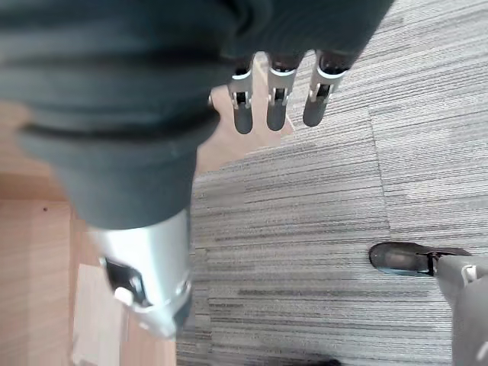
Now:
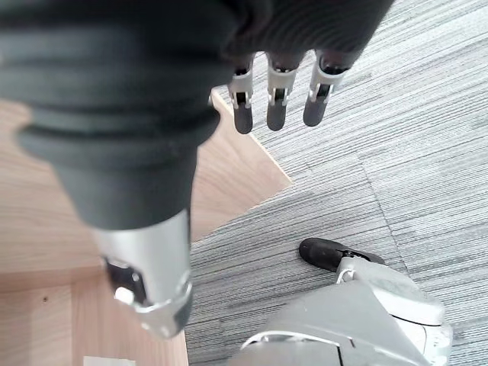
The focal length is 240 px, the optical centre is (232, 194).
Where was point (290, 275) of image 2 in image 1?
[277, 220]
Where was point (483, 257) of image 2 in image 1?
[467, 228]
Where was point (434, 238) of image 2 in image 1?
[424, 203]
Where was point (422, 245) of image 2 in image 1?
[410, 209]
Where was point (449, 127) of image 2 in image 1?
[472, 92]
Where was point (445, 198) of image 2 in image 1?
[447, 166]
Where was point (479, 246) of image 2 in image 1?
[467, 217]
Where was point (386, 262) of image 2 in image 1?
[371, 220]
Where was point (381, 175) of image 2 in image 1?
[388, 135]
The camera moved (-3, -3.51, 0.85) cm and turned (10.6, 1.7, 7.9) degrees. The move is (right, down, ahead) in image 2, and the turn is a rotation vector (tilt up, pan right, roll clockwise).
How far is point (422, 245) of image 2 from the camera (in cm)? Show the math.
Match in image 1: (410, 209)
Lens distortion: small
With the camera's turn undone = (410, 209) rotated by (-10.6, -1.7, -7.9) degrees = (406, 229)
Parallax in x = 406 - 422 = -16 px
Pixels from centre = 406 - 232 = 174 px
Depth = (focal length * move right - pixels from centre * move ahead) / parallax = (240 * (-3) - 174 * 0.85) / (-16) = (-720 - 147.9) / (-16) = -867.9 / (-16) = 54.2 cm
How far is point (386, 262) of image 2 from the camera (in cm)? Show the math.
Match in image 1: (371, 220)
Lens distortion: small
With the camera's turn undone = (371, 220) rotated by (-10.6, -1.7, -7.9) degrees = (371, 246)
Parallax in y = 246 - 262 = -16 px
Pixels from centre = 246 - 194 = 52 px
Depth = (focal length * move down - pixels from centre * move ahead) / parallax = (240 * (-3.51) - 52 * 0.85) / (-16) = (-842.4 - 44.2) / (-16) = -886.6 / (-16) = 55.4 cm
